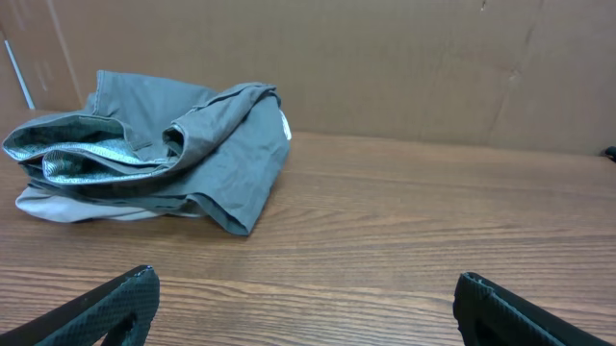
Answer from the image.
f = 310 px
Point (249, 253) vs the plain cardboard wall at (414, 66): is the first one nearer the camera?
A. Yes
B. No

A.

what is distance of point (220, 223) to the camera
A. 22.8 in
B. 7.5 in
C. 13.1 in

C.

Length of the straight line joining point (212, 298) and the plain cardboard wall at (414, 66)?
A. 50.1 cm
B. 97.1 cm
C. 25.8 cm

A.

